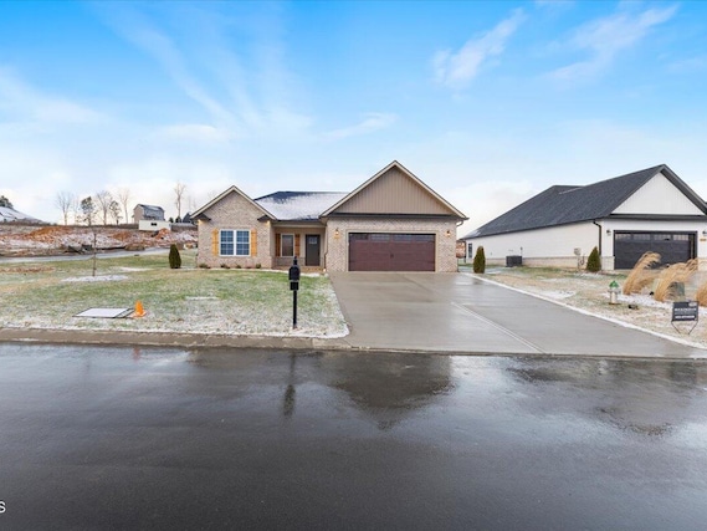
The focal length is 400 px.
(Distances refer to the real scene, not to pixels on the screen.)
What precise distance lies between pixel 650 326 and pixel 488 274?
14.2 meters

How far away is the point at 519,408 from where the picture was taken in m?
4.87

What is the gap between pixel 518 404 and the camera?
4982 mm

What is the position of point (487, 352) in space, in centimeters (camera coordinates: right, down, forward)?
(244, 159, 743)

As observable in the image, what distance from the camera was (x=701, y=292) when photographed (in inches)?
519

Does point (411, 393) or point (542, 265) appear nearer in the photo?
point (411, 393)

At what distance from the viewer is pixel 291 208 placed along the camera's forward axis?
88.2 ft

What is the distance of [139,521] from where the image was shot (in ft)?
8.66

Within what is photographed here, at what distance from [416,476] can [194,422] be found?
233 centimetres

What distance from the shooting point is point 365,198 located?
78.8 feet

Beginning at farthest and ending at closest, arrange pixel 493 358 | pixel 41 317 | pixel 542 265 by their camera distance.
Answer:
pixel 542 265
pixel 41 317
pixel 493 358

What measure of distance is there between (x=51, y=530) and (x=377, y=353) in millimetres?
5215

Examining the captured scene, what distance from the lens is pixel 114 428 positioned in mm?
3920

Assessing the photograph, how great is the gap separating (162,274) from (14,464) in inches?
636

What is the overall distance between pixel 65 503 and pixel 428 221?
75.0 feet

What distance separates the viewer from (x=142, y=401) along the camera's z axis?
465cm

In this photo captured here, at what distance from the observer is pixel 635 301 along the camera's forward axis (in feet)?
44.8

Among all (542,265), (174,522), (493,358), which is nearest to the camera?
(174,522)

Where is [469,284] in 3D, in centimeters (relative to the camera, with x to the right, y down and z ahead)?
(528, 86, 1862)

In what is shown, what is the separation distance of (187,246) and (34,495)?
168ft

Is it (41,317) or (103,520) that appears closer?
(103,520)

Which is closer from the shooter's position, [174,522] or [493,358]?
[174,522]

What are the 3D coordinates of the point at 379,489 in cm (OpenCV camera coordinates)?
(20, 174, 312)
